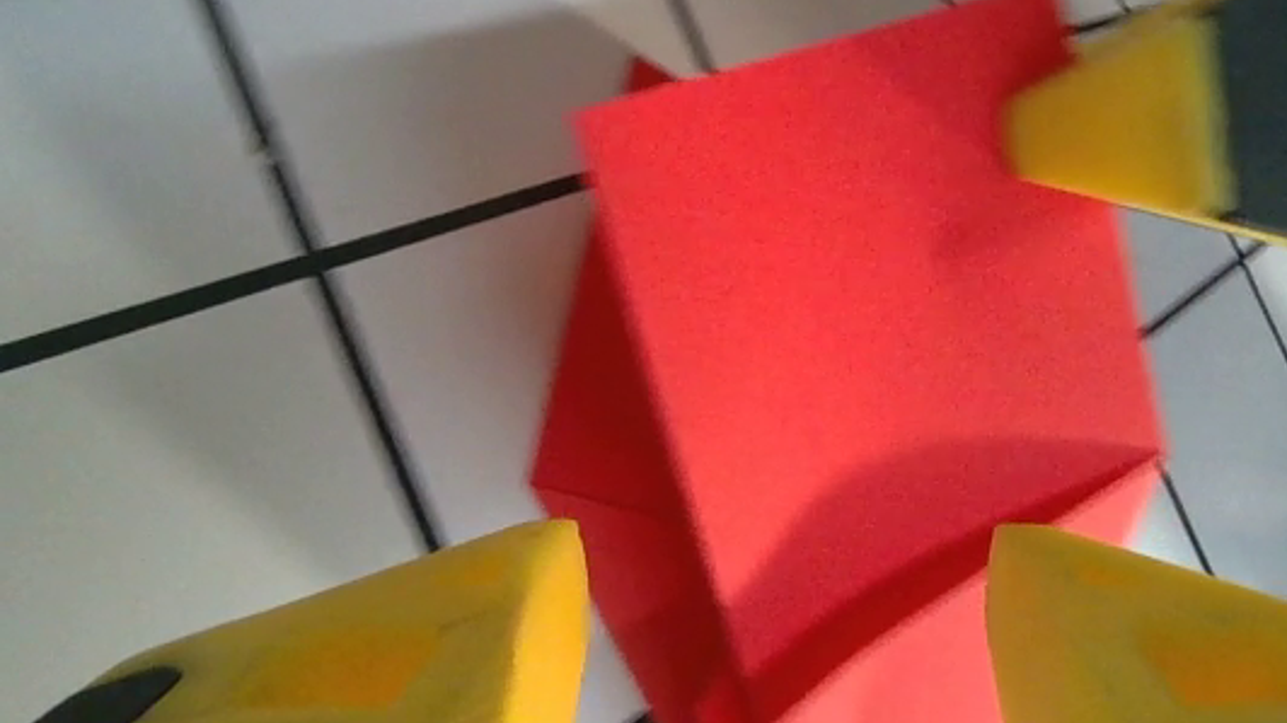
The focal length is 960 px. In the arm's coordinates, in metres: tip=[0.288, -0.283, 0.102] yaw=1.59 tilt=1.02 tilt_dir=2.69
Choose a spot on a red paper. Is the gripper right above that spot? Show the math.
Red paper: pixel (852, 344)
Where the gripper would land: (458, 596)
Offset right in the picture: about 0.046 m
Offset up in the picture: about 0.041 m
Picture right, in the arm's axes = (cos(yaw), sin(yaw)) = (cos(1.59), sin(1.59)) = (-0.019, 1.000)
Picture up, in the arm's axes = (-sin(yaw), cos(yaw)) = (-1.000, -0.019)
Move = offset right * picture right + offset up * picture up = 0.046 * (-0.019, 1.000) + 0.041 * (-1.000, -0.019) = (-0.042, 0.045) m
Target = tip + move = (0.288, -0.283) + (-0.042, 0.045) = (0.246, -0.238) m
Length of the move = sqrt((-0.042)^2 + 0.045^2) = 0.062 m
Lined up (within 0.02 m)? 0.062 >= 0.02, so no
